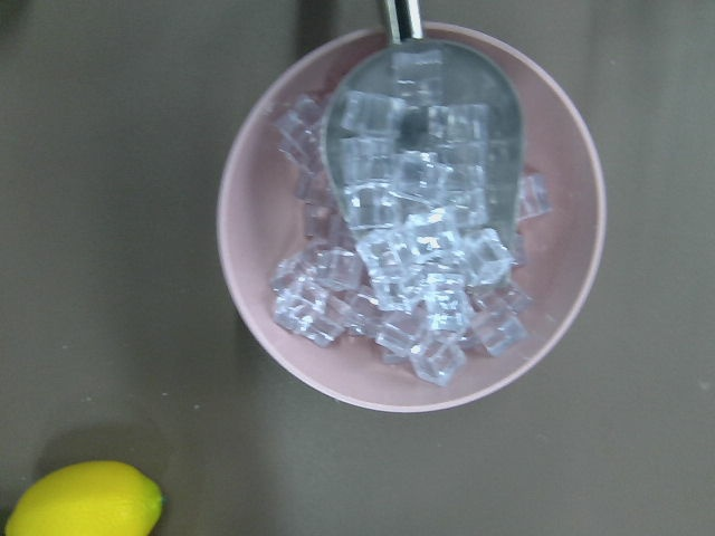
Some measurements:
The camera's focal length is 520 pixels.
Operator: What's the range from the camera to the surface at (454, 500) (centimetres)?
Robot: approximately 39.2 centimeters
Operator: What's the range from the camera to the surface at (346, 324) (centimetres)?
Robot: approximately 31.6 centimeters
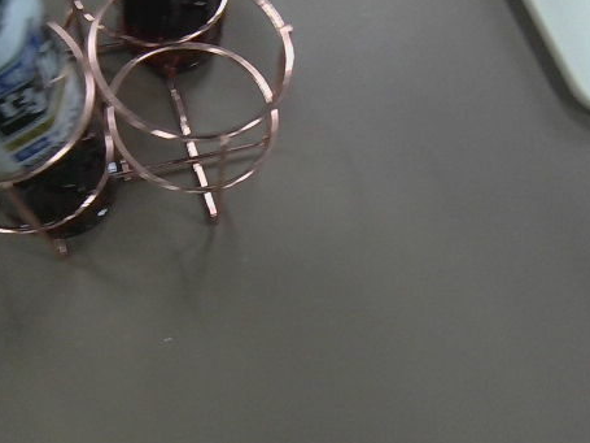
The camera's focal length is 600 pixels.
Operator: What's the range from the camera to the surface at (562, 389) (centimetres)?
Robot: approximately 35.8 centimeters
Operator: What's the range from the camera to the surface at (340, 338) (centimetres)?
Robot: approximately 34.7 centimeters
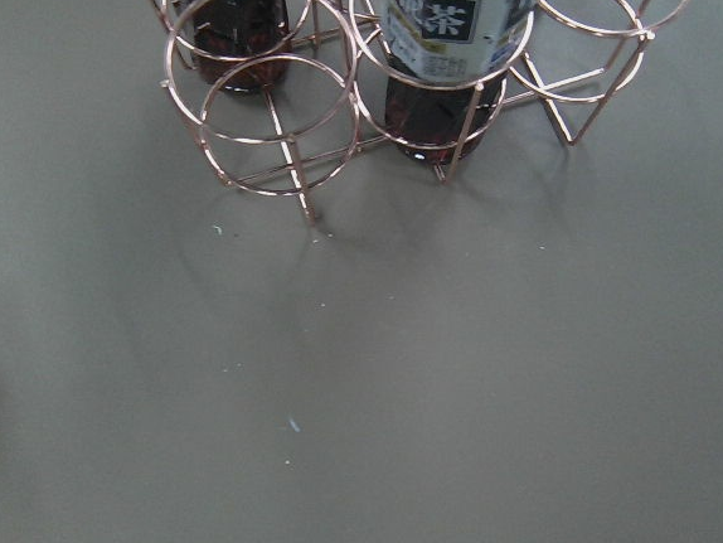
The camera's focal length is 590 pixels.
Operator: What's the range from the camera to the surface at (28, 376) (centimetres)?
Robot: approximately 34.6 centimeters
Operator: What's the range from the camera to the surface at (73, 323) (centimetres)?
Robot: approximately 35.4 centimeters
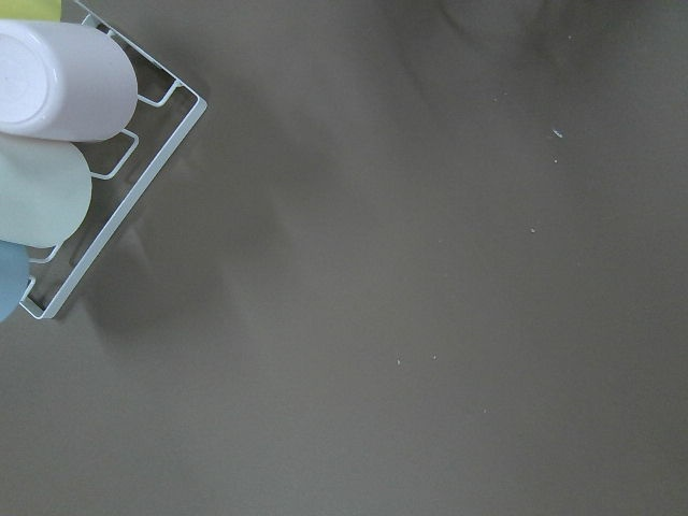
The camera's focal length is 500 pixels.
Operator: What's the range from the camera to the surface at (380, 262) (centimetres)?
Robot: approximately 37.9 centimeters
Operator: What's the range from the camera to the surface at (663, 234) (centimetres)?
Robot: approximately 34.5 centimeters
